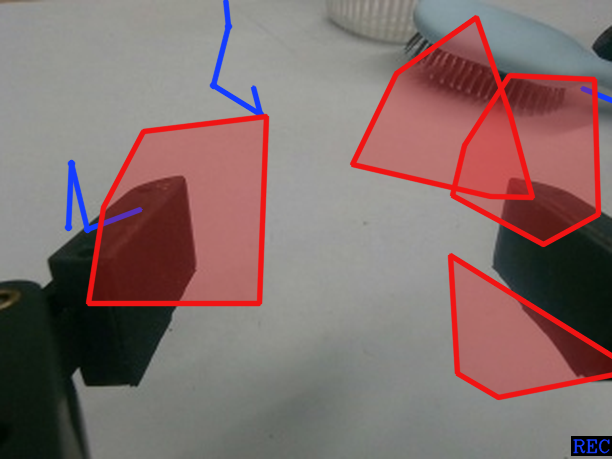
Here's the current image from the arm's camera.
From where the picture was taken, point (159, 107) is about 24.0 centimeters away.
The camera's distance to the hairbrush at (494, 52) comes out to 23.8 centimeters.
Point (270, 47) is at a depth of 31.0 centimeters.
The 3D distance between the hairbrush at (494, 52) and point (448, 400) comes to 20.3 centimeters.
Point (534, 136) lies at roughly 24.7 centimeters from the camera.
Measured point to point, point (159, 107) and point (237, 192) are 8.7 centimeters apart.
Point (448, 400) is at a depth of 13.1 centimeters.
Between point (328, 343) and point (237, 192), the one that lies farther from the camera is point (237, 192).
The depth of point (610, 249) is 6.9 centimeters.
